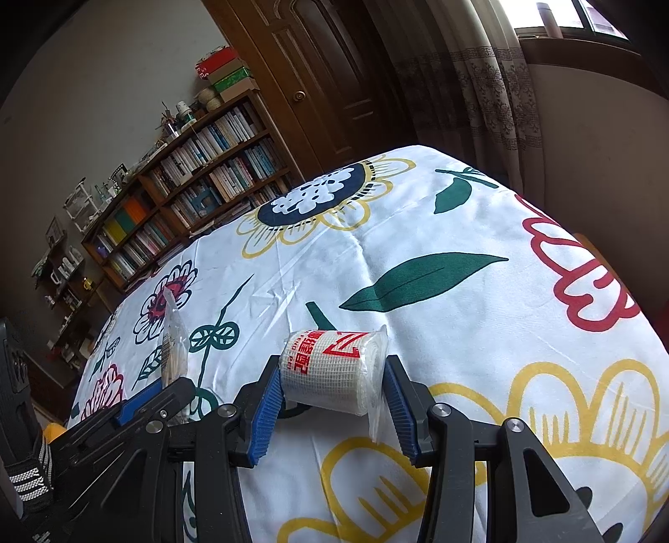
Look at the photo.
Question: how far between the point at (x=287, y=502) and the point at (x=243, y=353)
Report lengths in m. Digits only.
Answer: 0.110

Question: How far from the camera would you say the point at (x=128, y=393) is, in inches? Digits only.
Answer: 8.0

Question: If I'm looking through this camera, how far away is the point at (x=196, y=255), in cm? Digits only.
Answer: 35.0

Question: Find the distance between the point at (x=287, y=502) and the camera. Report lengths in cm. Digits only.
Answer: 9.6

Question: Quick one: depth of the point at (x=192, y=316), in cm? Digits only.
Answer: 24.3

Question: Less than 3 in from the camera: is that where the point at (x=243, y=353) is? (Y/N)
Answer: N

